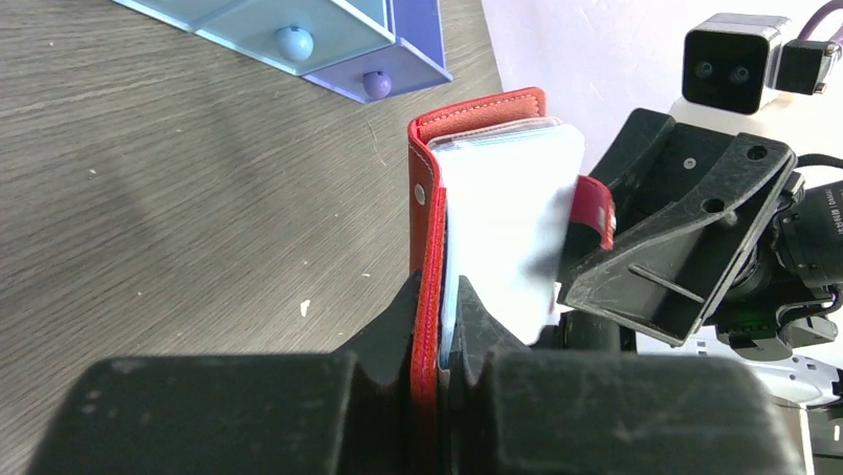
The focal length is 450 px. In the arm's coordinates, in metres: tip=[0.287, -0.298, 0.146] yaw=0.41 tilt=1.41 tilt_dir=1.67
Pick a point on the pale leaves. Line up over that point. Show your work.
Pale leaves: pixel (513, 213)
Where the gripper would land: (185, 311)
Error right in the picture ~ 0.012 m
Error up in the picture ~ 0.023 m
Picture right, in the arm's axes = (cos(yaw), sin(yaw)) = (cos(0.41), sin(0.41)) = (0.917, 0.399)
Picture up, in the arm's axes = (-sin(yaw), cos(yaw)) = (-0.399, 0.917)
Move = error right * picture right + error up * picture up = 0.012 * (0.917, 0.399) + 0.023 * (-0.399, 0.917) = (0.002, 0.026) m
New position = tip + move = (0.287, -0.298) + (0.002, 0.026) = (0.289, -0.272) m
Length of the move = sqrt(0.002**2 + 0.026**2) = 0.026 m
Lined up before the move (within 0.02 m)? 0.026 >= 0.02, so no
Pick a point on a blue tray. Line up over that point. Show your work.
Blue tray: pixel (241, 25)
Where the gripper would land: (185, 311)
Error right in the picture ~ -0.019 m (measured in the arm's xy plane; from this camera angle, the point appears right of the landing spot)
Error up in the picture ~ 0.138 m
Picture right, in the arm's axes = (cos(yaw), sin(yaw)) = (cos(0.41), sin(0.41)) = (0.917, 0.399)
Picture up, in the arm's axes = (-sin(yaw), cos(yaw)) = (-0.399, 0.917)
Move = error right * picture right + error up * picture up = -0.019 * (0.917, 0.399) + 0.138 * (-0.399, 0.917) = (-0.072, 0.119) m
New position = tip + move = (0.287, -0.298) + (-0.072, 0.119) = (0.215, -0.179) m
Length of the move = sqrt((-0.072)**2 + 0.119**2) = 0.139 m
Lined up before the move (within 0.02 m)? 0.139 >= 0.02, so no
